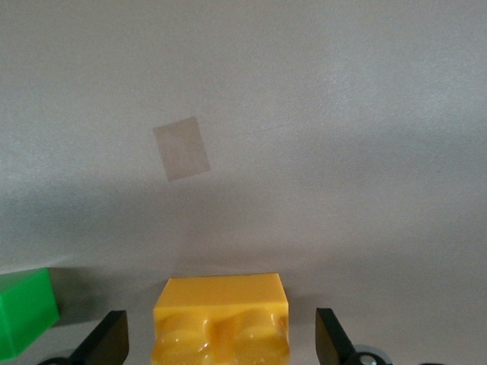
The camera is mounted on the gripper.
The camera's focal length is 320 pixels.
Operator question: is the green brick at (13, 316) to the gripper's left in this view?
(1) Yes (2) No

(1) Yes

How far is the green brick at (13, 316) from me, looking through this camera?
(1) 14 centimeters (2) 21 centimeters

(1) 14 centimeters

